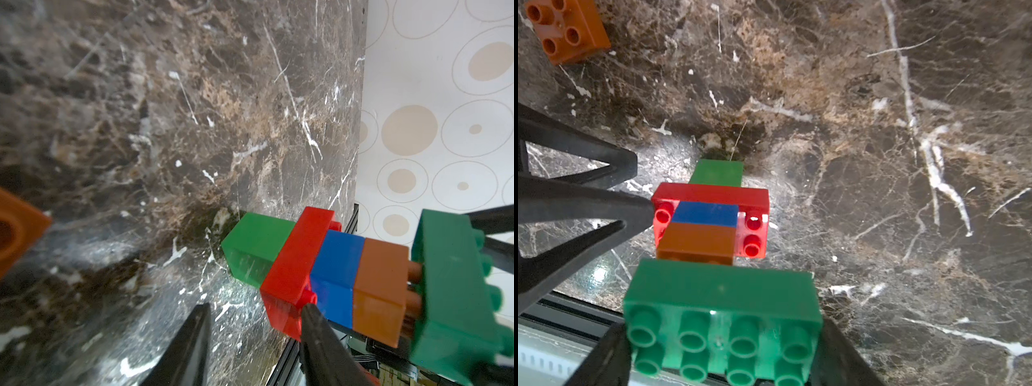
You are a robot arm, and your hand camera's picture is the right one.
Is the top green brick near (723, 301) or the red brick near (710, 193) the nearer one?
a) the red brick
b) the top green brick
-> b)
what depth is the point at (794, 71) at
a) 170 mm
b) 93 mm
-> a)
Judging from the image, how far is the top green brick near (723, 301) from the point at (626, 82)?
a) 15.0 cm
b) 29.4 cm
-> a)
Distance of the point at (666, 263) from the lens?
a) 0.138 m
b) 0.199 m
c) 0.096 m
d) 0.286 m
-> c)
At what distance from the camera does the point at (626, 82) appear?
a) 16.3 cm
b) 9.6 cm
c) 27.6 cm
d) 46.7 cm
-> a)
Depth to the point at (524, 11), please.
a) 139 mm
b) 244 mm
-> a)
